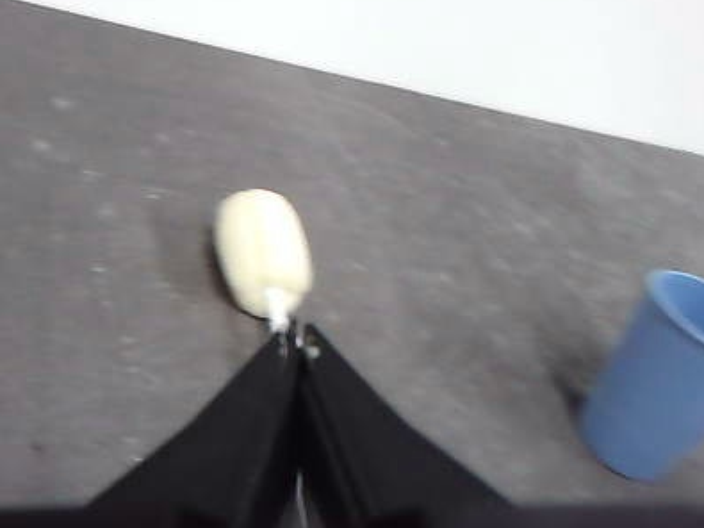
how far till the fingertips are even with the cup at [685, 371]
~27.7 centimeters

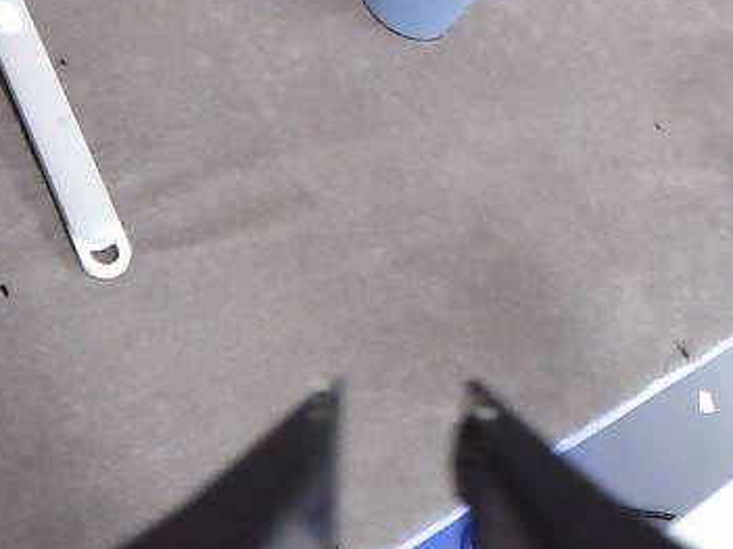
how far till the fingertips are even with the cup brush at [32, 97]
~27.1 centimeters

